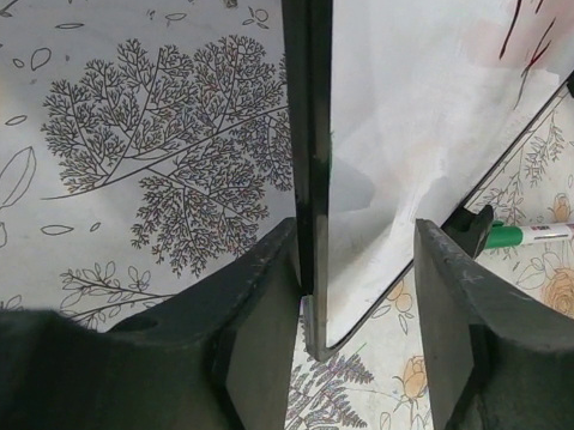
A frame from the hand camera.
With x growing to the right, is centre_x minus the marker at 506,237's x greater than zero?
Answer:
no
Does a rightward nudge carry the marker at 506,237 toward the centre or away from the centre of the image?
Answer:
away from the centre
